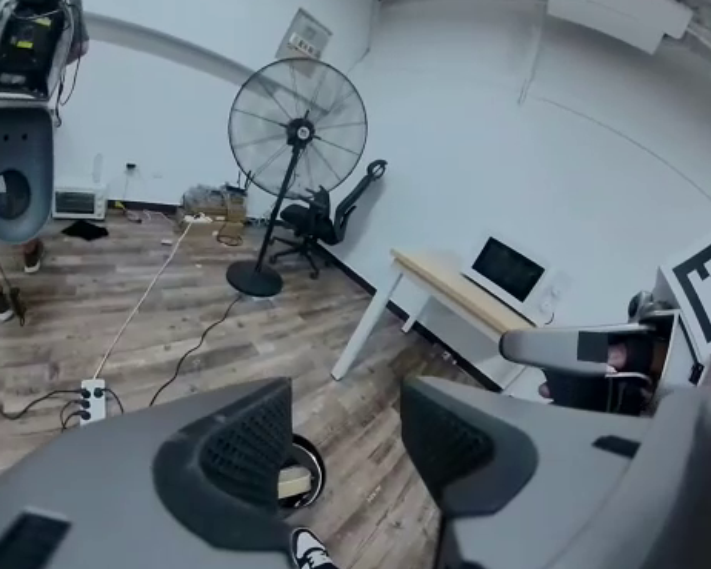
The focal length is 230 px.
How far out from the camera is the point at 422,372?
160.8 centimetres

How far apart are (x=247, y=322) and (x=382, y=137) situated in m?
2.059

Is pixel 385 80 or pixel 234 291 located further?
pixel 385 80

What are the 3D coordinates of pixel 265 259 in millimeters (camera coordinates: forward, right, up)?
(2012, -807, 222)

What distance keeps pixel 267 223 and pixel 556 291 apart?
9.094 feet

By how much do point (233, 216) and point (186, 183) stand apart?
0.562 metres

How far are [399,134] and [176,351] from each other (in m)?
2.389

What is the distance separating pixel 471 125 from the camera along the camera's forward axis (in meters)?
1.581

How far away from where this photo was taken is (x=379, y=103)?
80.01 inches

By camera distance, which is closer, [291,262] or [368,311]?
[368,311]

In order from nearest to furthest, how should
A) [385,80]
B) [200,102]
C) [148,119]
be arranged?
[148,119]
[200,102]
[385,80]

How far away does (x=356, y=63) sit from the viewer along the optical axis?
6.913 ft

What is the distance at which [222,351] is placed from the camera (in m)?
1.052

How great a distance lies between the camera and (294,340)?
1361 mm

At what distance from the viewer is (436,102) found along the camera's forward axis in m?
1.708

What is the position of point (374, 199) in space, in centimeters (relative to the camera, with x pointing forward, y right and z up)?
(220.4, 19.2, 83.7)

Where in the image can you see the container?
(291, 485)

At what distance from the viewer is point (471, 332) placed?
181.1cm
